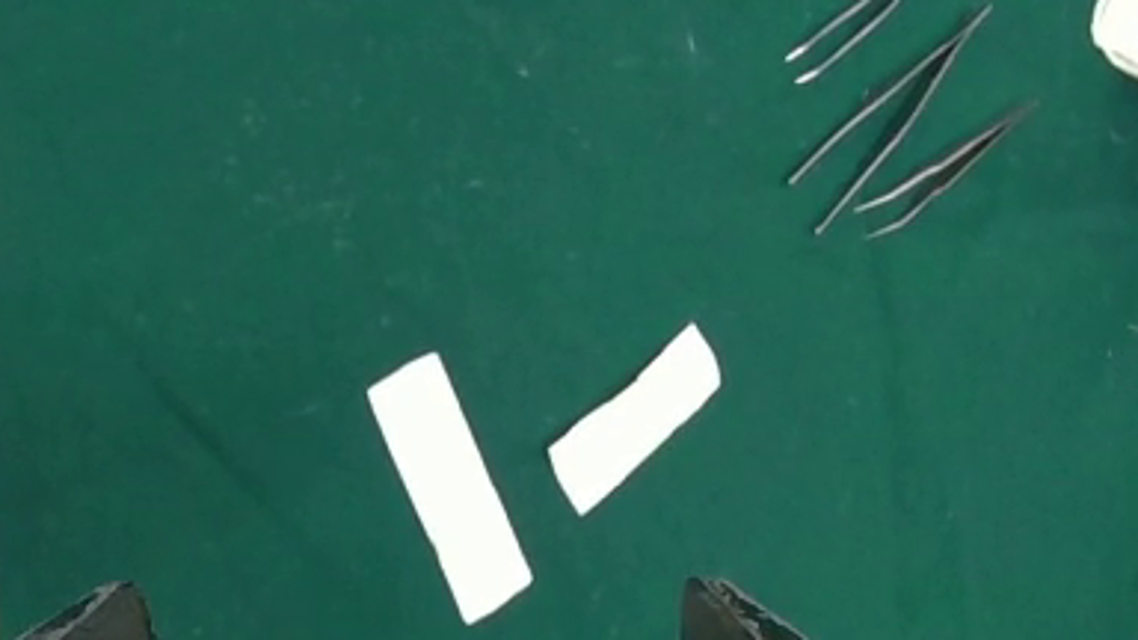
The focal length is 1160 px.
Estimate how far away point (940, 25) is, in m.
0.434
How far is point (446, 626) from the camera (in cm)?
30.6
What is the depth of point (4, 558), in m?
0.244
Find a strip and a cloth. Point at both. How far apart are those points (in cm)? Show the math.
Strip: pixel (416, 407), depth ≈ 30.2 cm
Cloth: pixel (351, 72), depth ≈ 29.2 cm
Difference in the image plane ≈ 8.6 cm
Depth difference = 30.2 − 29.2 = 1.0 cm
Straight-line distance = √(difference in the image plane² + depth difference²) = √(8.6² + 1.0²) = 8.7 cm
